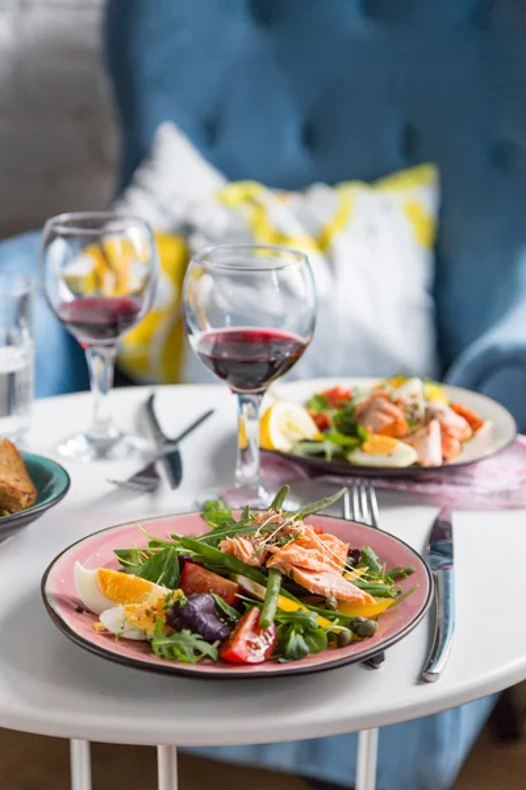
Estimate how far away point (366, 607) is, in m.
0.774
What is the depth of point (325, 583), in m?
0.768
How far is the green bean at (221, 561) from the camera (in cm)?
80.2
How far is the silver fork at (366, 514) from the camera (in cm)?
105.9
